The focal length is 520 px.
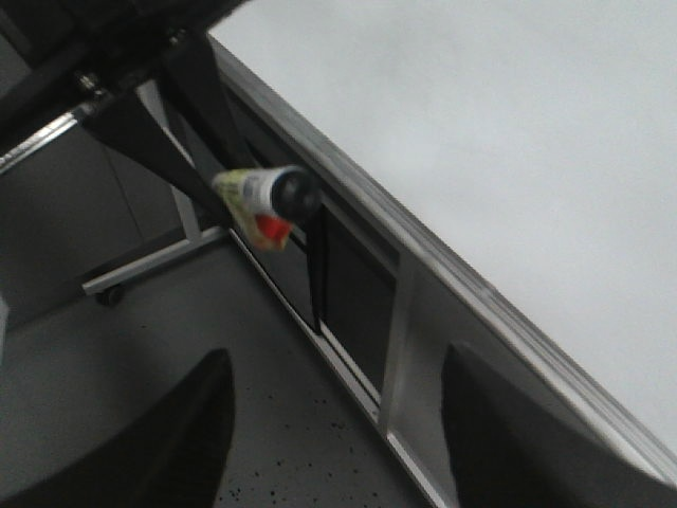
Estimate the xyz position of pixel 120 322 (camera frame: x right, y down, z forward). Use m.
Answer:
(-0.571, 0.203, 1.334)

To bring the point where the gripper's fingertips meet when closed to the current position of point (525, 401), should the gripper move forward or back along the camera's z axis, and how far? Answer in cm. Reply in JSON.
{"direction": "back", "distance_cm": 3.0}

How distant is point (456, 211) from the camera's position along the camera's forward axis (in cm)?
32.7

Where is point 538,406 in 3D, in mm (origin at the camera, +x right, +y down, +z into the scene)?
(32, 27, 86)

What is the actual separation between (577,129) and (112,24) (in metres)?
0.24

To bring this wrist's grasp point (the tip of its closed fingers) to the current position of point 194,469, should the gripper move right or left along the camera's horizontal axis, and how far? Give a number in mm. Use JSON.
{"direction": "left", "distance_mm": 24}

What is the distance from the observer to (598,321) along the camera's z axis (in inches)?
10.69

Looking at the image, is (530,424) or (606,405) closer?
(530,424)

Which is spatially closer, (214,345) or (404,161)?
(404,161)

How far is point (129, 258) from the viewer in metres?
1.37

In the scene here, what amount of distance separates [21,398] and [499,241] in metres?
1.27

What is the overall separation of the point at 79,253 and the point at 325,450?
754mm

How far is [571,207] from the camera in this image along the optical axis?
289 mm

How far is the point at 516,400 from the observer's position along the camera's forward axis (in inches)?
3.42

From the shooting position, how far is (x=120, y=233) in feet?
4.26

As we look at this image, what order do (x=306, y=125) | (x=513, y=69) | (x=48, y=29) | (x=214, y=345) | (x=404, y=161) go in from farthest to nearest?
(x=214, y=345) > (x=306, y=125) > (x=404, y=161) > (x=513, y=69) > (x=48, y=29)

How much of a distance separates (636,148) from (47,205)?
116.9 centimetres

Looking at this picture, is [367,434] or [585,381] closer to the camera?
[585,381]

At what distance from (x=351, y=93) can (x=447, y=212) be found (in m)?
0.13

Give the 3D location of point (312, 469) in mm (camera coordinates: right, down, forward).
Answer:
(-64, 473, 1088)

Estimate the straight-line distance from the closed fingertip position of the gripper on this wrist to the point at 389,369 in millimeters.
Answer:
465

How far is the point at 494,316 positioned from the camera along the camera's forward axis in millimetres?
297

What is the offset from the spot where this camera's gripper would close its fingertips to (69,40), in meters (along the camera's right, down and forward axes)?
(-0.099, -0.104, 0.070)

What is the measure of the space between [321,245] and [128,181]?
75.9 centimetres

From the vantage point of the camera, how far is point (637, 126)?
27.8 centimetres

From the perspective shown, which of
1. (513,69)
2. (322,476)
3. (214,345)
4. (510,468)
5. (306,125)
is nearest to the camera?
(510,468)

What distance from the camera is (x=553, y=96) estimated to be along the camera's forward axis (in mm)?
306
